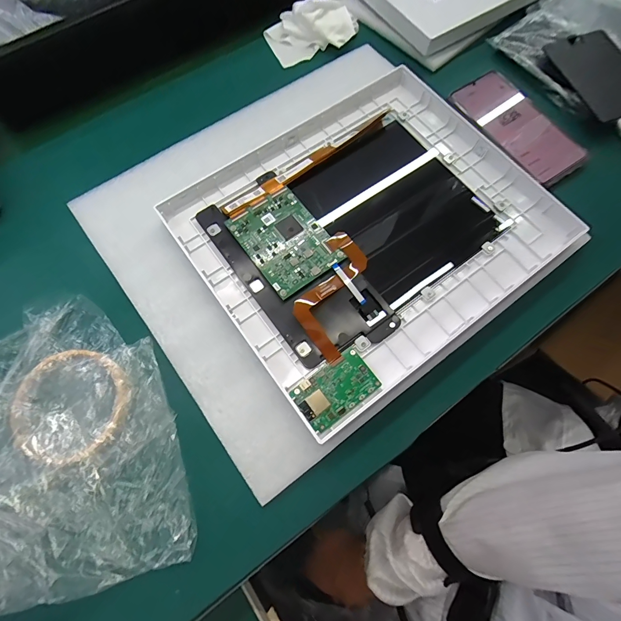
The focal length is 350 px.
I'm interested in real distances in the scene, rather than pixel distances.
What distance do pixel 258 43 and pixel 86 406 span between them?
0.434 m

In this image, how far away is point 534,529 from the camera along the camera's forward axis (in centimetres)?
25.6

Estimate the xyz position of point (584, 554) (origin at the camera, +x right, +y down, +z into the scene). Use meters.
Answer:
(0.182, 0.163, 0.234)

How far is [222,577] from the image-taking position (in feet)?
0.830

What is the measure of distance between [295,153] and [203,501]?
322mm

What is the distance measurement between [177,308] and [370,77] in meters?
0.329

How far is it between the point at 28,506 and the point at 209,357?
0.505 ft

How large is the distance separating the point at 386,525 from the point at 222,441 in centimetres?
20.3

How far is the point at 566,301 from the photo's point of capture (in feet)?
1.076

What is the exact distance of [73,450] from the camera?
26.2cm

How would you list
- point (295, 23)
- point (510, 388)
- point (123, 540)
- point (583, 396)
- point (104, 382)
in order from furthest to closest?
point (583, 396)
point (510, 388)
point (295, 23)
point (104, 382)
point (123, 540)

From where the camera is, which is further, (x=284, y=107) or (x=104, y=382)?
(x=284, y=107)

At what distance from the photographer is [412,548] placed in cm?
33.2

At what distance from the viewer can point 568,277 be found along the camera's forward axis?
1.128 ft

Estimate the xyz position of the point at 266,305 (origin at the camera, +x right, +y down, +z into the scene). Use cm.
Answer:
(-3.8, -0.5, 30.2)

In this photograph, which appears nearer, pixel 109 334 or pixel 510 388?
pixel 109 334

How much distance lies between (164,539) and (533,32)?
62.2 centimetres

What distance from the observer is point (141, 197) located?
13.43 inches

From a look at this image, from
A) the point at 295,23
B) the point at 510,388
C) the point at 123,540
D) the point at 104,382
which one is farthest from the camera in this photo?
the point at 510,388

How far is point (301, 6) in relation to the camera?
1.312ft

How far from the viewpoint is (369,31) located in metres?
0.420

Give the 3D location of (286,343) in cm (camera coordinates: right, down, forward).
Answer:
(-2.0, 2.8, 29.3)

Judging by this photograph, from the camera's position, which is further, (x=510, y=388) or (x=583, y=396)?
(x=583, y=396)
